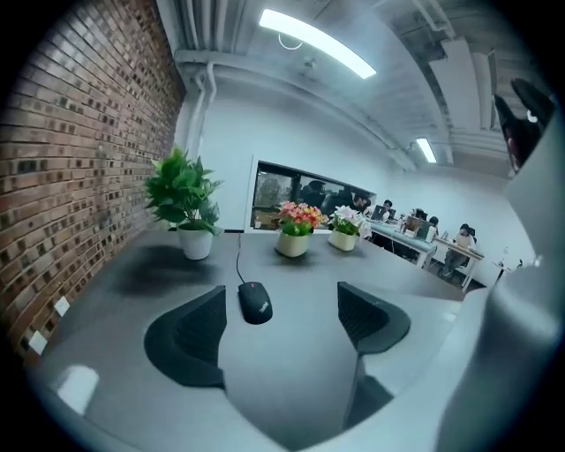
Between the point at 262,108 and the point at 340,337, the one closer to the camera is the point at 340,337.
The estimated distance from the point at 262,108 to the point at 340,337 is 273 centimetres.
The distance of the point at 275,124 from the point at 275,133 is about 16 centimetres.
Out of the point at 284,196 and the point at 223,136, the one further from the camera is the point at 284,196.
Between the point at 357,134 and the point at 275,133, the one lying at greater depth is the point at 357,134.
